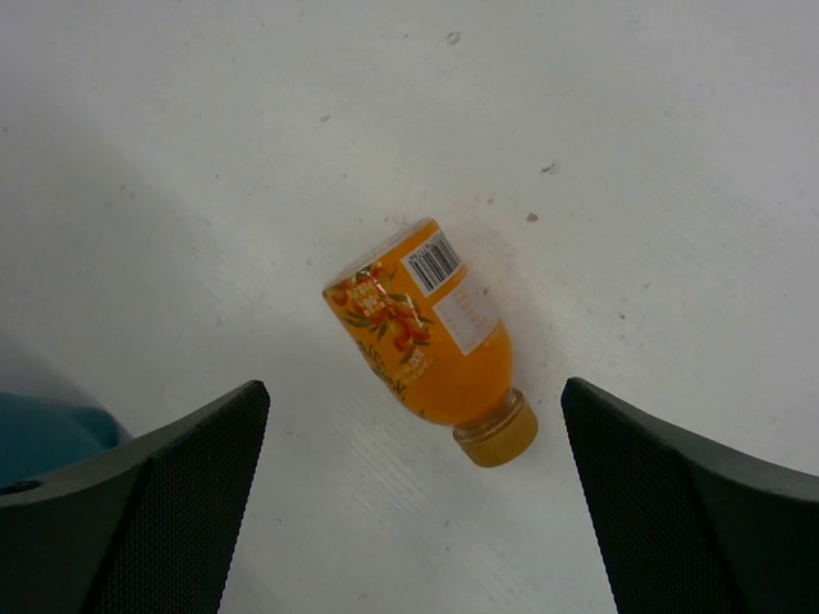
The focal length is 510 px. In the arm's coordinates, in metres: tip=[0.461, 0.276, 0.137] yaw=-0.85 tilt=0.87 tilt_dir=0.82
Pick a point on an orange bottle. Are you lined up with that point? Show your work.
Orange bottle: pixel (426, 335)
Spot straight below the gripper: (434, 355)
Offset right in the image ≈ -0.003 m
Offset up in the image ≈ 0.008 m
Image right, in the arm's axes = (cos(yaw), sin(yaw)) = (cos(-0.85), sin(-0.85)) = (0.660, -0.751)
Image up, in the arm's axes = (-sin(yaw), cos(yaw)) = (0.751, 0.660)
Move = offset right × image right + offset up × image up = -0.003 × (0.660, -0.751) + 0.008 × (0.751, 0.660) = (0.004, 0.008) m
New position = tip + move = (0.461, 0.276) + (0.004, 0.008) = (0.465, 0.284) m
Length of the move = √(0.004² + 0.008²) = 0.009 m
Lined up (within 0.02 m)? 0.009 < 0.02, so yes
